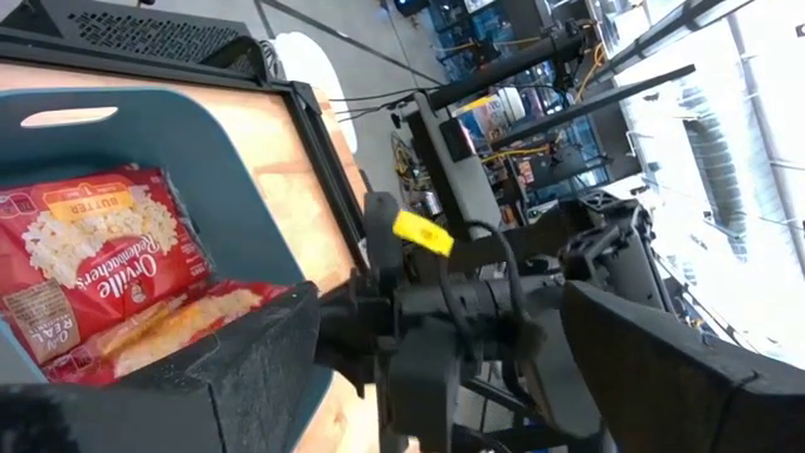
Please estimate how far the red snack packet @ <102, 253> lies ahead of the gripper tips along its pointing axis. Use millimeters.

161

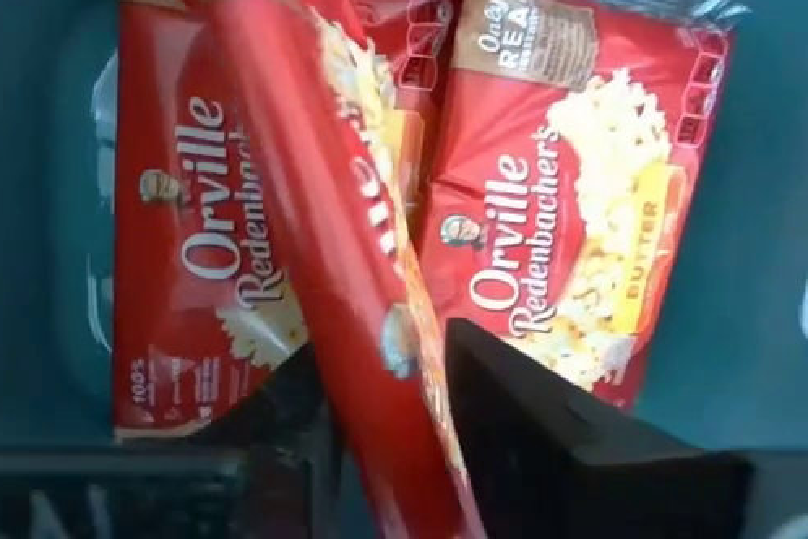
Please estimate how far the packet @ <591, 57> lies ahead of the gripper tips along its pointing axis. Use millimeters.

84

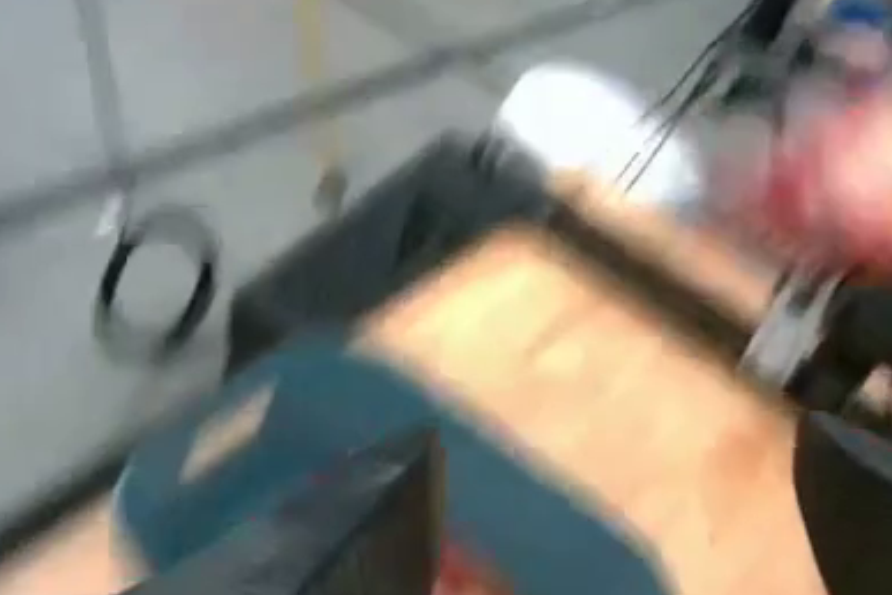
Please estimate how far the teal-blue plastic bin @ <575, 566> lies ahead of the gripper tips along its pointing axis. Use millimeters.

285

